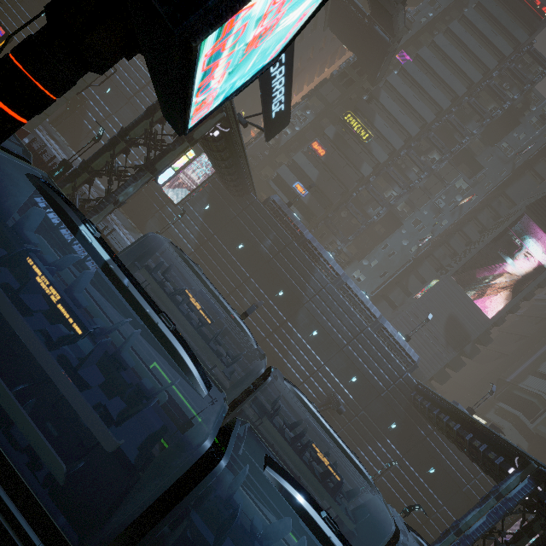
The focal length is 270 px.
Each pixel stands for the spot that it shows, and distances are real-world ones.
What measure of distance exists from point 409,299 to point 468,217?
17.3 m

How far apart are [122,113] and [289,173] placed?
21524 millimetres

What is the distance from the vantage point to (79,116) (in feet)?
101

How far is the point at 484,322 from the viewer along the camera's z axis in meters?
38.8

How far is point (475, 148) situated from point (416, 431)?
136ft

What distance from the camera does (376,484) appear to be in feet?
90.6

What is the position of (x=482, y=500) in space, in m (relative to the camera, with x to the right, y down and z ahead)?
(11.96, 12.99, 15.59)

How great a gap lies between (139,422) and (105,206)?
14.3 m

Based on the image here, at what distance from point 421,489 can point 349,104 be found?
5059 cm

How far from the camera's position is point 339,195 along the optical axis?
39.0 metres

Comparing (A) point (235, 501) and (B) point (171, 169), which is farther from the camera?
(B) point (171, 169)

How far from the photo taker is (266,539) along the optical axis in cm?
626

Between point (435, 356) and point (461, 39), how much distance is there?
1815 inches

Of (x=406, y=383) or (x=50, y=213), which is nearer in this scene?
(x=50, y=213)

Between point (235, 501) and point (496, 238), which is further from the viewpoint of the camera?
point (496, 238)

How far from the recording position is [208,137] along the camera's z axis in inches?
696

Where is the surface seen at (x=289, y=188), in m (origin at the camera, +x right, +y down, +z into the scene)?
(2.41, -12.32, 39.62)

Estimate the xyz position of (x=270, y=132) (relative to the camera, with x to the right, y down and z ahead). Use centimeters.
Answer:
(-13, -868, 1689)

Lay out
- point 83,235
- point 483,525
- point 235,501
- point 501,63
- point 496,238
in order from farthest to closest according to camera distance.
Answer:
point 496,238 → point 501,63 → point 483,525 → point 235,501 → point 83,235

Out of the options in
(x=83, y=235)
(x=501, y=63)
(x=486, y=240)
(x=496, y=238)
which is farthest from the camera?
(x=496, y=238)

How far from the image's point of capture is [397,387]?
28125 mm

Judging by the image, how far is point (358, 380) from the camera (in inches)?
1113

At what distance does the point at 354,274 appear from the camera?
4131 centimetres
